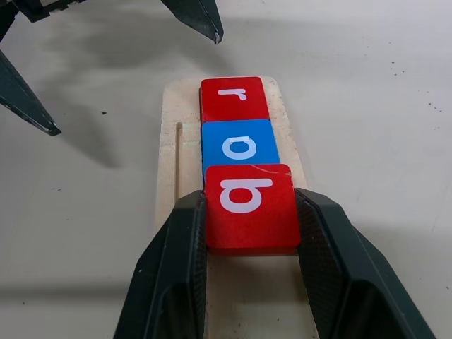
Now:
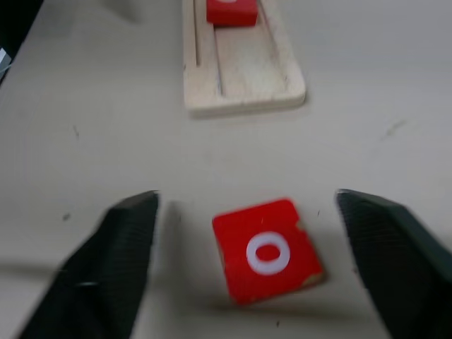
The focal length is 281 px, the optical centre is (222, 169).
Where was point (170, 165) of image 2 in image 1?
out of view
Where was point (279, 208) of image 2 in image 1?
moved
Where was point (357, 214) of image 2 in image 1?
on the gripper
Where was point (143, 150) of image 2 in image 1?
out of view
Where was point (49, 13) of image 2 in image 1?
out of view
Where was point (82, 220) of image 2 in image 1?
out of view
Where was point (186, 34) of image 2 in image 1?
hidden
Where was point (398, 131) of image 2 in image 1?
out of view
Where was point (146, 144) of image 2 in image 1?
out of view
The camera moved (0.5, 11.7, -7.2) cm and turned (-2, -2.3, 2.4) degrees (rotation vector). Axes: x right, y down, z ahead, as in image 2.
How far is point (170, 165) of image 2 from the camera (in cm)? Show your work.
Same point in image 1: out of view, so can't triangulate
Depth ≈ 12.1 cm
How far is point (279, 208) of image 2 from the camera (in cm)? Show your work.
Same point in image 1: it moved, so can't triangulate
Depth ≈ 10.0 cm
